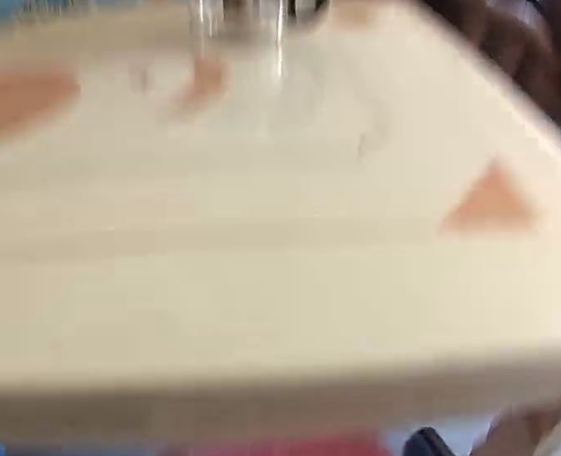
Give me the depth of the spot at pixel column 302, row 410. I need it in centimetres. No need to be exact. Approx. 29 centimetres
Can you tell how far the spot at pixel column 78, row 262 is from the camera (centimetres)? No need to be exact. Approx. 33 centimetres
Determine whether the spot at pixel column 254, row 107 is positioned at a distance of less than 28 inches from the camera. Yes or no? Yes
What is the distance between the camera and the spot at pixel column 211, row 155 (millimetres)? Approx. 438 millimetres
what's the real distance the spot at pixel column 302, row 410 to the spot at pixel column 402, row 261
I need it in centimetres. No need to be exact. Approx. 13 centimetres
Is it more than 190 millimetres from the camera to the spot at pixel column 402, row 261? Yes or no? Yes
